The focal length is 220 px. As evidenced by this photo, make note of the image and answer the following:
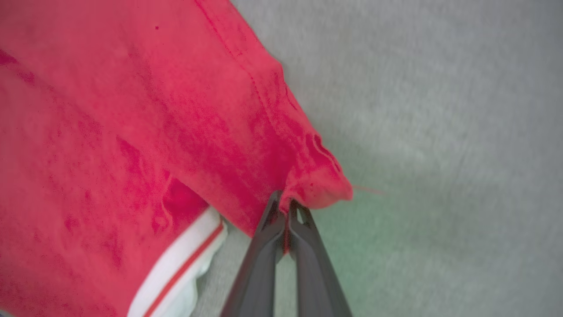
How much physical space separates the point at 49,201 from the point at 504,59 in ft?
1.024

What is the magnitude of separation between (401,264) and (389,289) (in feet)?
0.054

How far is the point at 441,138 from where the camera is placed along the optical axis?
12.8 cm

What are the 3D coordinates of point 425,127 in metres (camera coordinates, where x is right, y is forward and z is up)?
(0.086, 0.128, 0.019)

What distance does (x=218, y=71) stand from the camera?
0.404 ft

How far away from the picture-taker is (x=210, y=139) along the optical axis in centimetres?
11.9

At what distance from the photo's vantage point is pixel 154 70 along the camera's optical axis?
122 mm

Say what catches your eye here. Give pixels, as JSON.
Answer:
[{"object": "large bright red soft-fabric garment", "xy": [110, 110]}]

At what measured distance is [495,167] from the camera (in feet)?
0.419

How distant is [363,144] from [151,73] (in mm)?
128

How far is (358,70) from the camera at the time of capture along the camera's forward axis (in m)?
0.129

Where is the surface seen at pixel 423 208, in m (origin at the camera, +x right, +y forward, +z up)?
(0.084, 0.127, -0.030)

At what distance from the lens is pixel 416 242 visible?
12.7 centimetres

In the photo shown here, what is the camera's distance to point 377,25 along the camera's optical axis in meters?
0.130

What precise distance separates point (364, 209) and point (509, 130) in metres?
0.104
